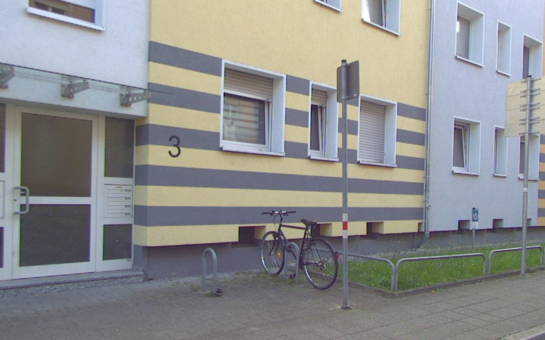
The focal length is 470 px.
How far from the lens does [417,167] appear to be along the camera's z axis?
34.9 feet

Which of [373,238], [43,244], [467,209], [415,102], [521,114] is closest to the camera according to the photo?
[43,244]

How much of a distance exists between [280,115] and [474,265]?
14.0ft

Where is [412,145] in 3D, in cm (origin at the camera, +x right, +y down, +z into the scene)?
(316, -52, 1054)

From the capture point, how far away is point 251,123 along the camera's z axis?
8363mm

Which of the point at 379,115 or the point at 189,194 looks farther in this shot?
the point at 379,115

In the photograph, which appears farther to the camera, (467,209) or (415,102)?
(467,209)

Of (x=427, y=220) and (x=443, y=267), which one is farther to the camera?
(x=427, y=220)

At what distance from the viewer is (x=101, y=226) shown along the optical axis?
21.8 ft

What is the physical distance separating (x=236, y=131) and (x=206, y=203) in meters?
1.49

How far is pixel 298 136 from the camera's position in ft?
27.6

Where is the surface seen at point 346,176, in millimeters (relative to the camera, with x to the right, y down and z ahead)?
(1455, 127, 9173)

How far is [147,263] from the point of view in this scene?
6717 mm

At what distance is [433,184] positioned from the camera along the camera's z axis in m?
11.0

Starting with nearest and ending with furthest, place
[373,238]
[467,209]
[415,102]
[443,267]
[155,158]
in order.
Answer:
[155,158] < [443,267] < [373,238] < [415,102] < [467,209]

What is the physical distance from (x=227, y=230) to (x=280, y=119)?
2120 mm

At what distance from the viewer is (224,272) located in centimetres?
733

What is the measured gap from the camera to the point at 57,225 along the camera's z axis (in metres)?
6.34

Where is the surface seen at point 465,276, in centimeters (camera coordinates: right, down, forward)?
(317, 168, 751)

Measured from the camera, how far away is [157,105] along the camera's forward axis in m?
6.73

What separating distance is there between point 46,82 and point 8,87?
1.36ft

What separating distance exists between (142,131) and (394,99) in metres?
5.65

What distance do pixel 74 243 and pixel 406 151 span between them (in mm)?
7063
